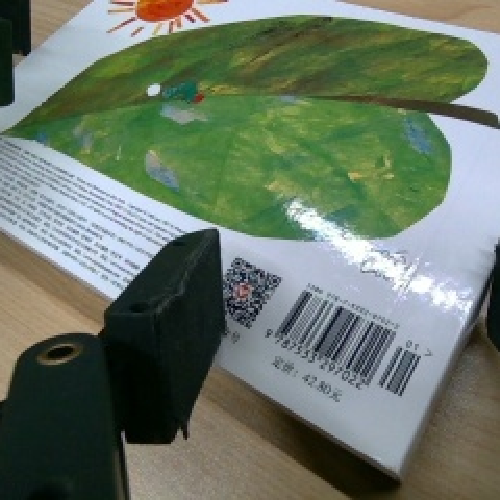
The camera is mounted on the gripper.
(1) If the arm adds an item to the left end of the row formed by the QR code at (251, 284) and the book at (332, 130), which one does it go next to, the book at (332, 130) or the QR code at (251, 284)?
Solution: The QR code.
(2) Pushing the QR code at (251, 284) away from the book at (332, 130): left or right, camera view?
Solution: Left.
